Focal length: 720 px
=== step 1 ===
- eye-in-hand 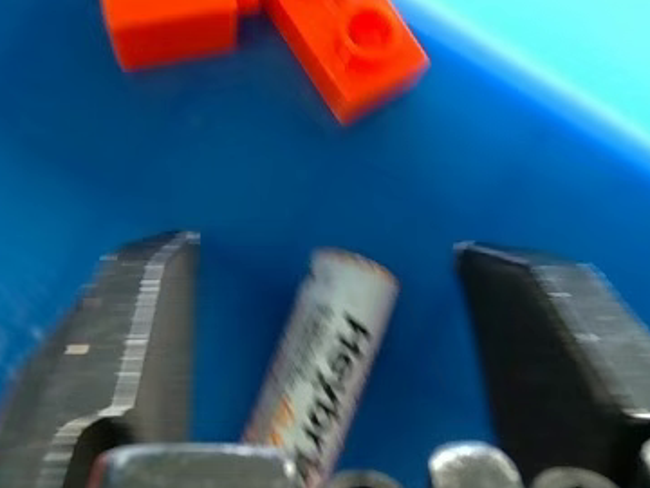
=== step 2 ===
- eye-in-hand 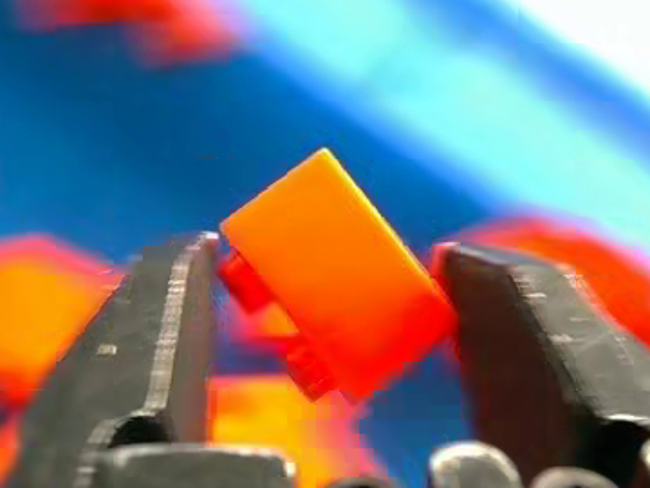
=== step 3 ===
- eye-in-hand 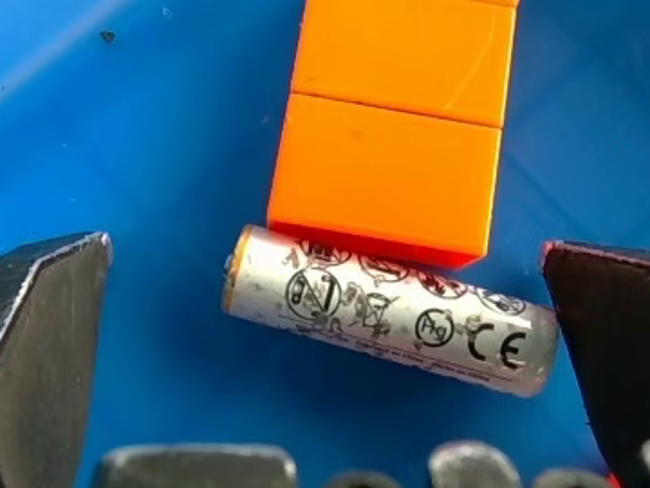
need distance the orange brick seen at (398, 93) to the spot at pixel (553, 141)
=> Approximately 3.2 cm.
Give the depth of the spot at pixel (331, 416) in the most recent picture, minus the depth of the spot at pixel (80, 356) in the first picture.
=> 4.6 cm.
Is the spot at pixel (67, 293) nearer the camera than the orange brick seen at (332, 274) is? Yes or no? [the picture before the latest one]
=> No.
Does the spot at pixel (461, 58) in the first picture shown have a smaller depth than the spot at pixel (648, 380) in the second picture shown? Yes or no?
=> No.
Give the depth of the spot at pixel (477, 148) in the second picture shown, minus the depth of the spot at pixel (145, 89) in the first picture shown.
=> 8.4 cm.
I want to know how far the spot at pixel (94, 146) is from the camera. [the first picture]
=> Approximately 10.9 cm.
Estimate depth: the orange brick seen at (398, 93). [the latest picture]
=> Approximately 10.3 cm.
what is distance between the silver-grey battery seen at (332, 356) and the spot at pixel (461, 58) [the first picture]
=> Approximately 5.3 cm.
